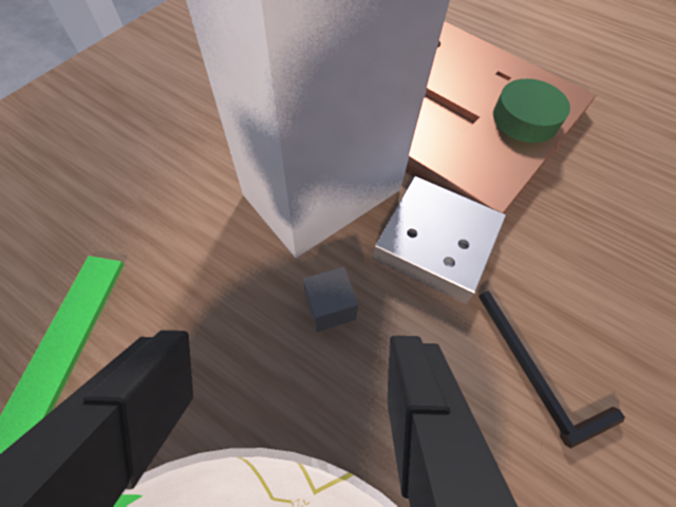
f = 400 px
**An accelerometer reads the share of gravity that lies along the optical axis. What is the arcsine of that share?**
61 degrees

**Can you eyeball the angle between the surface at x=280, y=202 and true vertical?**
0 degrees

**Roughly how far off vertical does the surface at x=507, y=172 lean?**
90 degrees

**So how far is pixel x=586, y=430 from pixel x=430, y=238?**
12.4 centimeters

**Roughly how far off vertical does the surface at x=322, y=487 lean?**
20 degrees

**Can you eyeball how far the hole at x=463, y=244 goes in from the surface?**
0.6 centimeters

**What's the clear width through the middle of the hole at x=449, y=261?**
0.7 centimeters

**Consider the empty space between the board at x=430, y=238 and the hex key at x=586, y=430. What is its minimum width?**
0.4 centimeters

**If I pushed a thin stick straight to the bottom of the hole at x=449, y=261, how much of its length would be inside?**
0.4 centimeters

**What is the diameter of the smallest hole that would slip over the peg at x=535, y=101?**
4.7 centimeters

